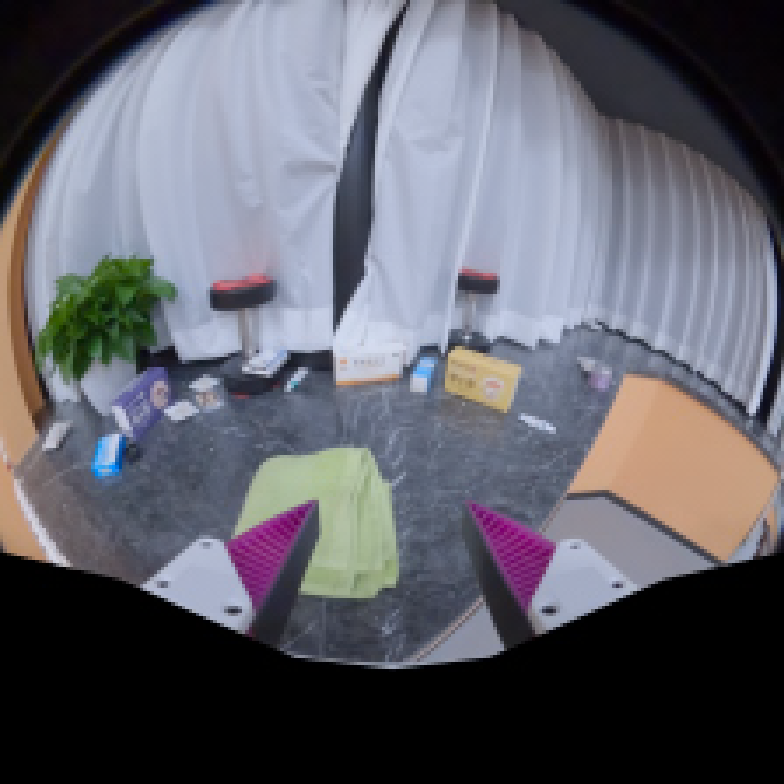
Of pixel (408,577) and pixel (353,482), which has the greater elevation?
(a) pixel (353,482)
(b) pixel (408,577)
(a) pixel (353,482)
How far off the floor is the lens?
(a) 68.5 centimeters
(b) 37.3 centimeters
(b) 37.3 centimeters
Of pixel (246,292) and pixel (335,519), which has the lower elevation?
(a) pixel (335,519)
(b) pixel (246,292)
(a) pixel (335,519)
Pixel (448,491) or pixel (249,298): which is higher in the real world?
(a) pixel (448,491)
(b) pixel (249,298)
(b) pixel (249,298)
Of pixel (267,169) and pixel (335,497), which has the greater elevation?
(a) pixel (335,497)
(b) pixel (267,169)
(b) pixel (267,169)
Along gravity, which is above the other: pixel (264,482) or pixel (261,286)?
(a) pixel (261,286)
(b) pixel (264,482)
(a) pixel (261,286)
